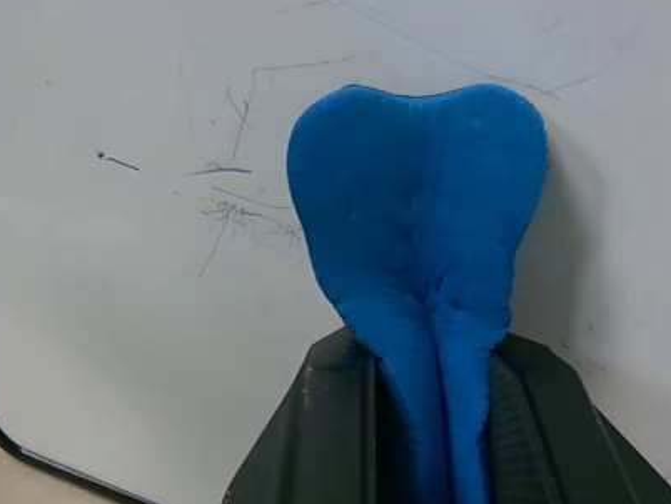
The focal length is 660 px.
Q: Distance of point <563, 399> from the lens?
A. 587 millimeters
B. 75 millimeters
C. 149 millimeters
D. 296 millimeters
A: B
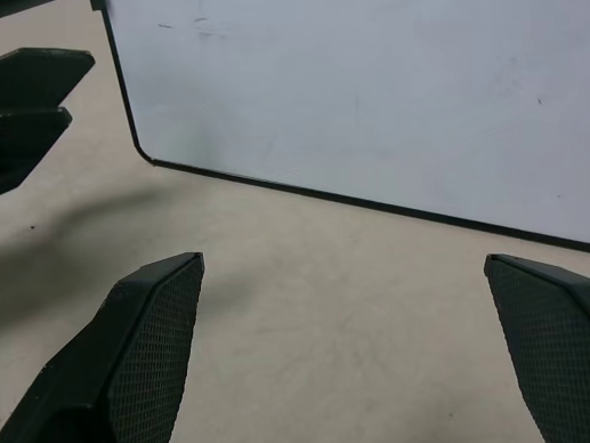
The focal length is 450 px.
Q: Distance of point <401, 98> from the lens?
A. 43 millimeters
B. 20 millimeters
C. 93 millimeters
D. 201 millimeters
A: D
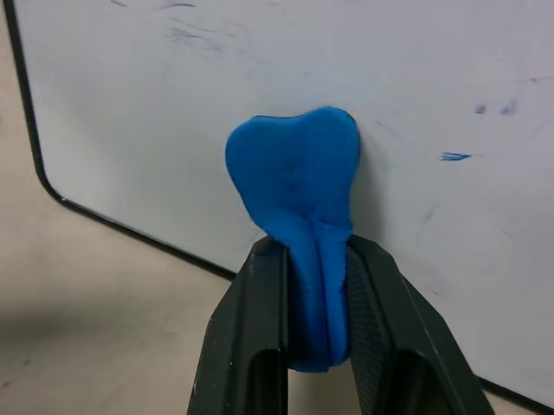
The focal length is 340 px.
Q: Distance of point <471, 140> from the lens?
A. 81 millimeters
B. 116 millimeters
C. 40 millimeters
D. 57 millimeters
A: A
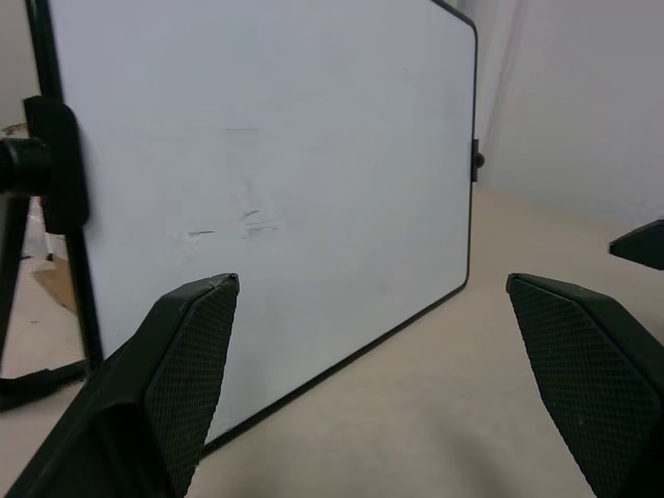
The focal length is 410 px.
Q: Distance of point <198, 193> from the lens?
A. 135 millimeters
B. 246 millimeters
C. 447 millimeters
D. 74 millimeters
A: A
